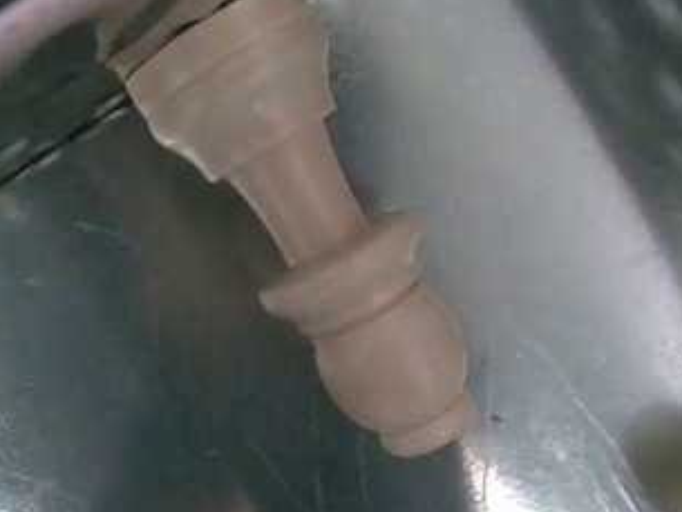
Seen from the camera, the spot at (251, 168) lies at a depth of 0.075 meters.
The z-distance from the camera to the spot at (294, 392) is 0.091 meters.
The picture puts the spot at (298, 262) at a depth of 0.077 meters.
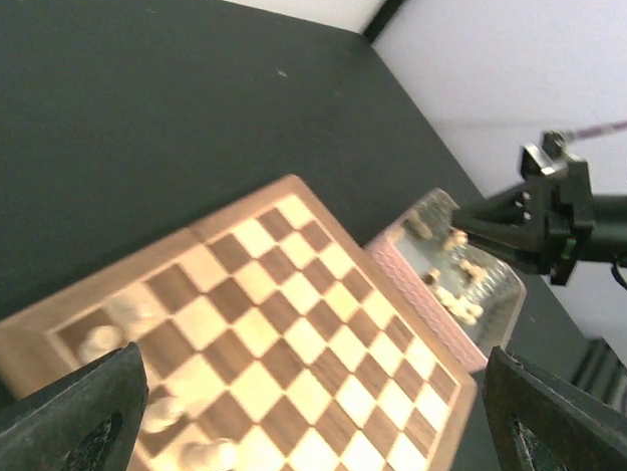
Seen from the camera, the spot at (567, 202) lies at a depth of 0.292 meters.
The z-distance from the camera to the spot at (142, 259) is 0.275 meters.
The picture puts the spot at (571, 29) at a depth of 0.600 meters.
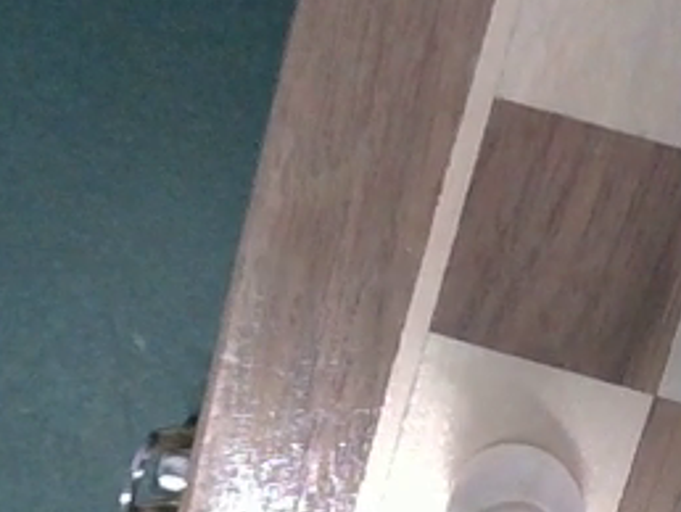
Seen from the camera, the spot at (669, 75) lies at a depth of 0.122 meters.
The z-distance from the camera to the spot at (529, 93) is 0.125 meters.
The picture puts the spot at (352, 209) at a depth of 0.130 meters.
